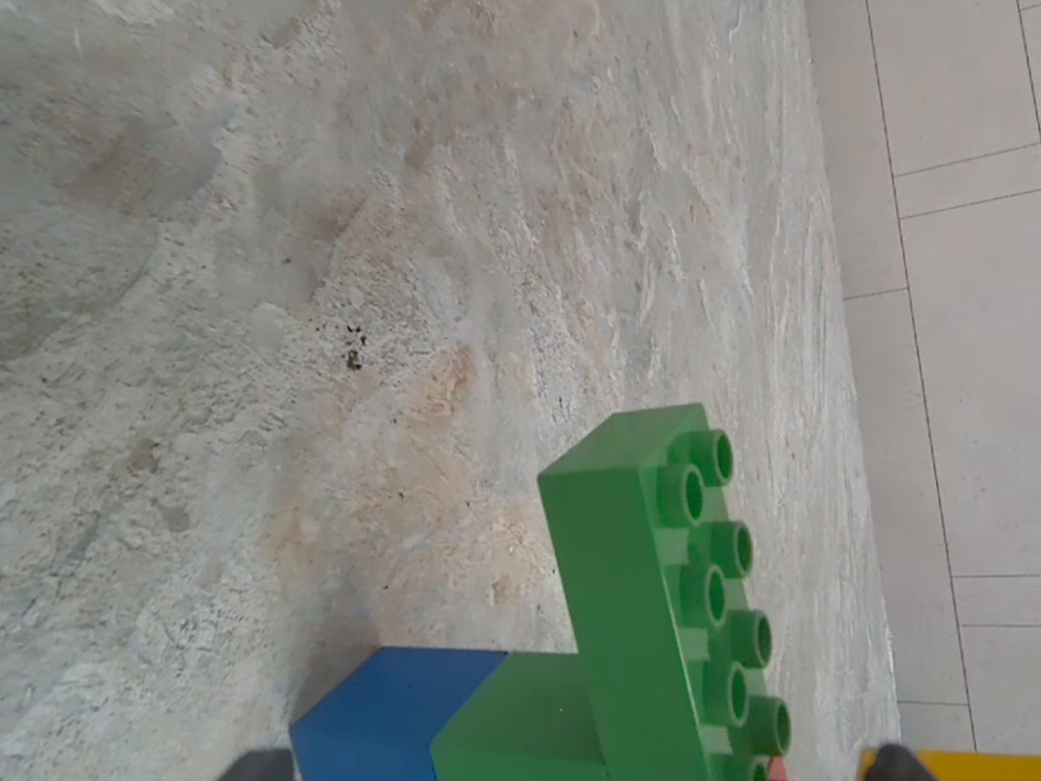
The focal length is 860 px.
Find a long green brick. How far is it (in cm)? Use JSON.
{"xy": [649, 542], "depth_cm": 12.8}
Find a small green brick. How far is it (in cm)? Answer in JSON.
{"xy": [521, 771], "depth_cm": 14.8}
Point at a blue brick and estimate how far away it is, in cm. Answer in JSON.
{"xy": [368, 734], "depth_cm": 16.7}
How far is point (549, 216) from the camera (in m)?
0.300
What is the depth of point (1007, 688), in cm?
68.6
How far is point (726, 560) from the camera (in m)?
0.139
